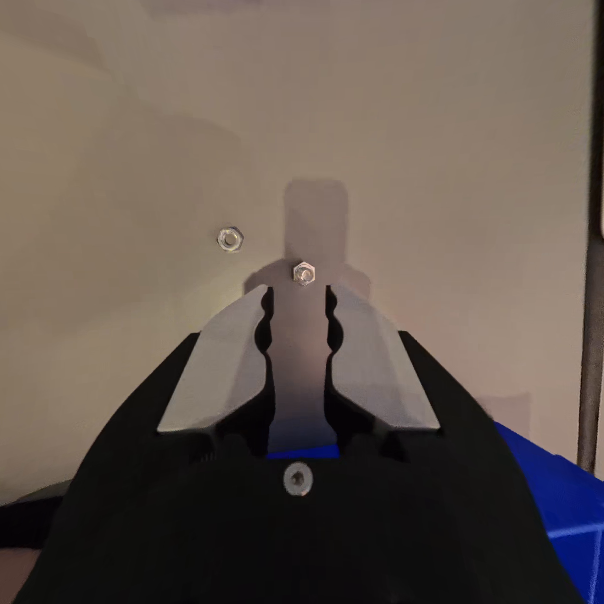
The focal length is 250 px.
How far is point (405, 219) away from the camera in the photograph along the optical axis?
0.673 feet

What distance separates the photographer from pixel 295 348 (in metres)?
0.212

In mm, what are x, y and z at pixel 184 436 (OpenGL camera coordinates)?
(-29, -33, -62)

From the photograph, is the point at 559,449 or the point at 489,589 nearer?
the point at 489,589

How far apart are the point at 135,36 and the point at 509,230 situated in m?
0.314

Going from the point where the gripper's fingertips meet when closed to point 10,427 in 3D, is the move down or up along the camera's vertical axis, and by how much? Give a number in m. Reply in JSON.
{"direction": "down", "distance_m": 0.105}

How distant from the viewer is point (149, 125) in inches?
7.02

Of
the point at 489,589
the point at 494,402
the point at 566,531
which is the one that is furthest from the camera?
the point at 494,402

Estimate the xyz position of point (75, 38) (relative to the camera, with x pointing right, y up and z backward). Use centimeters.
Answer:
(-15.0, 17.4, -16.7)

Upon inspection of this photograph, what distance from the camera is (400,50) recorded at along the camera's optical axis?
7.36 inches

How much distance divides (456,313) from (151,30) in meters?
0.309

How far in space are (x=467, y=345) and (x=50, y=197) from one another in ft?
1.142

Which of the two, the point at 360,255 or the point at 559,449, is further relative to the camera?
the point at 559,449

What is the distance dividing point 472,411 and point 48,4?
31.9 cm

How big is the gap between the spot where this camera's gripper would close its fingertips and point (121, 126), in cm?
17.3

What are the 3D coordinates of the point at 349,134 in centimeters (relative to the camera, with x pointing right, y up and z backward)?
(3.6, 12.7, -19.2)

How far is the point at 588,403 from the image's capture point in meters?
0.249

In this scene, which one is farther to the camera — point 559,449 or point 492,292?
point 559,449

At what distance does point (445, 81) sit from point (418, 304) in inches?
6.77

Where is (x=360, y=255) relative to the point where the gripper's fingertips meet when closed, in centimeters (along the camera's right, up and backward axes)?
(4.9, 3.1, -6.1)

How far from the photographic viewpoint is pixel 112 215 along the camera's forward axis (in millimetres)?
184

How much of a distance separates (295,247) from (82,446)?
0.777ft

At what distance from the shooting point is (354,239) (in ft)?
0.668

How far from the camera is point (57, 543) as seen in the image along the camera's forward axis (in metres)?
0.045

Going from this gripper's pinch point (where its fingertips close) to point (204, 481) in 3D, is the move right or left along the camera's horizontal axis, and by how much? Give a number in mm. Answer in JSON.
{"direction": "left", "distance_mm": 18}

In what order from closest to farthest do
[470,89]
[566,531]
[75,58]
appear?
1. [566,531]
2. [75,58]
3. [470,89]

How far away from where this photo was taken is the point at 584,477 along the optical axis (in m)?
0.165
